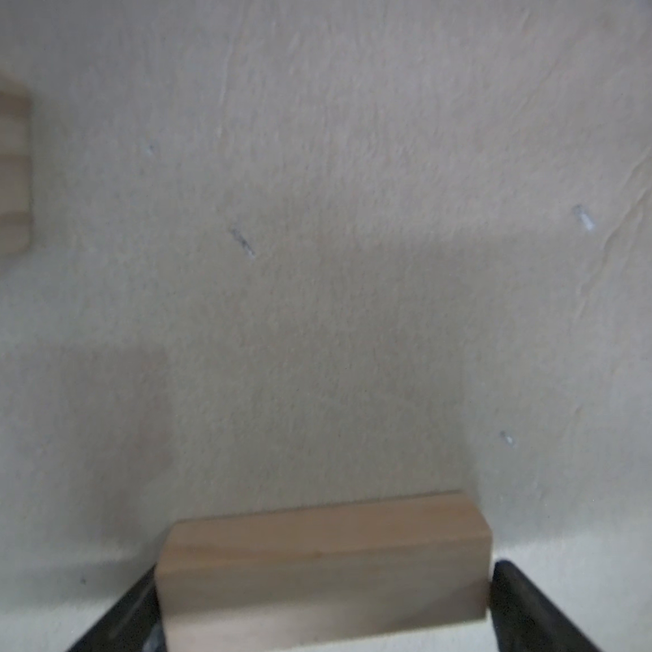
Relative to the TCP, is the plain wood block at (277, 581) off to the right?
No
